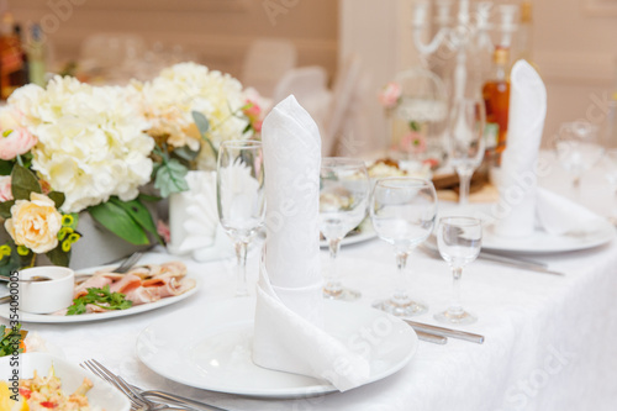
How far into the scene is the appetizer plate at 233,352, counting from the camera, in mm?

It's about 1227 mm away.

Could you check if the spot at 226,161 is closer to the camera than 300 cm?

yes

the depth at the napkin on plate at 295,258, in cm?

Maybe 118.1 cm.

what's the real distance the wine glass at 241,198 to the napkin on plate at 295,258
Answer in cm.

Just about 18.6 cm.

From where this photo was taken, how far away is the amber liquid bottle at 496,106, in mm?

I'd estimate 2075 mm.

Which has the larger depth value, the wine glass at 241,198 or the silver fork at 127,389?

The wine glass, I'd say.

